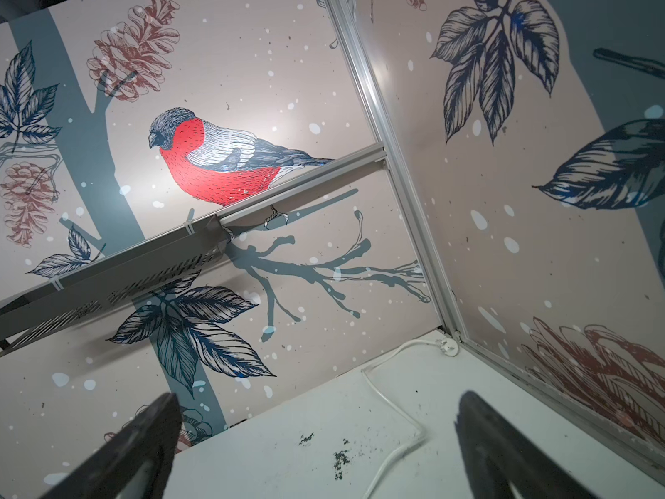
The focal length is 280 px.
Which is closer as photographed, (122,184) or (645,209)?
(645,209)

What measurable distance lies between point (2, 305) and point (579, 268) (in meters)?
0.964

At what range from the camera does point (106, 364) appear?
60.4 cm

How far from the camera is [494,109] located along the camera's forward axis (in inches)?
12.80

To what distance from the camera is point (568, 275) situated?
33.6cm

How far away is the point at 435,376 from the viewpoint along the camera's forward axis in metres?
0.513

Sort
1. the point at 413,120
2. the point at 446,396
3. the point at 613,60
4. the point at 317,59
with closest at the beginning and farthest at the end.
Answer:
the point at 613,60 → the point at 446,396 → the point at 413,120 → the point at 317,59

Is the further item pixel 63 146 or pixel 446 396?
pixel 63 146

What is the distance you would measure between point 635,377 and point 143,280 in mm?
663

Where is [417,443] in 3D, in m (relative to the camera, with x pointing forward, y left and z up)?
(0.399, -0.117, -0.251)

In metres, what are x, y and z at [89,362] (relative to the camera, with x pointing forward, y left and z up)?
(0.598, 0.542, -0.235)

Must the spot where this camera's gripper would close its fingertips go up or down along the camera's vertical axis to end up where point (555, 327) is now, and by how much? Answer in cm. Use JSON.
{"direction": "down", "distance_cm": 4.8}

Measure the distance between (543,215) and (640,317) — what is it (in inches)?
4.75

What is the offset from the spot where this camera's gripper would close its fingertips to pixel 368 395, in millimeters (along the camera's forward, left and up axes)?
(440, -73, -208)

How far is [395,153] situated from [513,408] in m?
0.470

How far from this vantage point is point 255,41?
61.7 centimetres

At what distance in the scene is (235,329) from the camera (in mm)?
644

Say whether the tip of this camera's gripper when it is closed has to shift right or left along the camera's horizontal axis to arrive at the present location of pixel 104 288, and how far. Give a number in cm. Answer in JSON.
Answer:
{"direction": "left", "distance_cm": 37.2}

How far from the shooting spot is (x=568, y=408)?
16.54 inches

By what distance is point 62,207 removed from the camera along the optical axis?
1.904 feet

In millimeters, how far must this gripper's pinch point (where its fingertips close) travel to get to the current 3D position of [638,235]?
314

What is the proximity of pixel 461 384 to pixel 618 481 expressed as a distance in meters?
0.200

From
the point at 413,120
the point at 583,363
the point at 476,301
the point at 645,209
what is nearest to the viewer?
the point at 645,209

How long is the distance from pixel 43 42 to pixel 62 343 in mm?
613

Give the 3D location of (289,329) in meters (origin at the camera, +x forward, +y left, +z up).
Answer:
(0.660, 0.104, -0.175)

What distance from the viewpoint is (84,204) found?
1.926 ft
